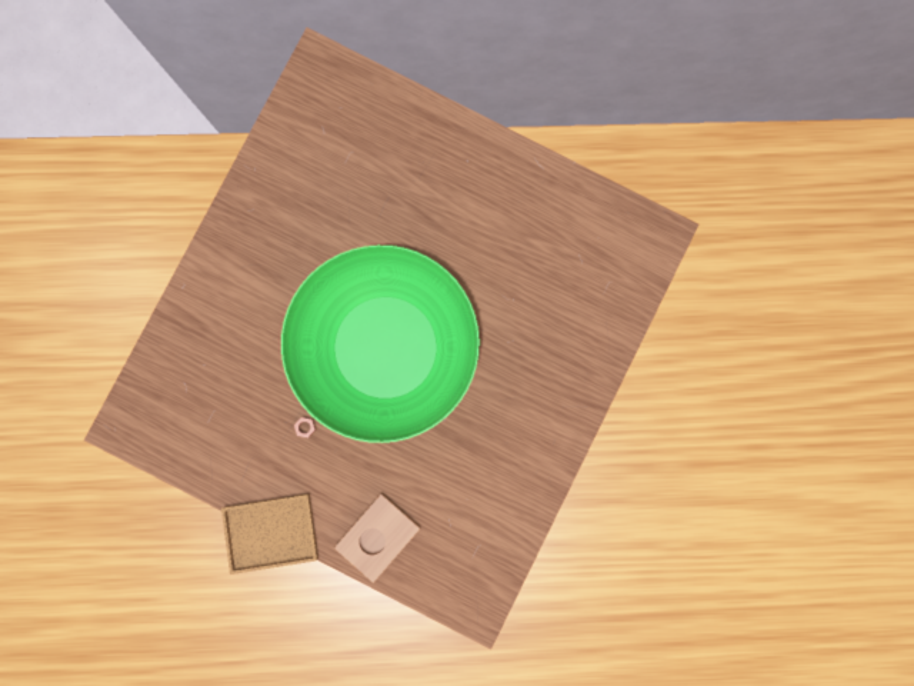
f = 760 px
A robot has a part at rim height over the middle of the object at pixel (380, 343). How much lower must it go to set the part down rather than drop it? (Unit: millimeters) Approx. 57mm
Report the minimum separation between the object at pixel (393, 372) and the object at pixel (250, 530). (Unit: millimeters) Approx. 76mm
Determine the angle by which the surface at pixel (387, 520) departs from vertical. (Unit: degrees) Approx. 90°
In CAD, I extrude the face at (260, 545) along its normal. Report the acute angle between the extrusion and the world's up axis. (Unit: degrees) Approx. 0°
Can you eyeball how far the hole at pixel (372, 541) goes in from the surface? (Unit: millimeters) Approx. 8mm
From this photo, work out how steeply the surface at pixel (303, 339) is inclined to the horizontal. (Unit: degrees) Approx. 56°
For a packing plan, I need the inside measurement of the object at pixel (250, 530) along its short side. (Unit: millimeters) Approx. 52mm
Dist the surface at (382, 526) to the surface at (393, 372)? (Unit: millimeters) Approx. 135mm
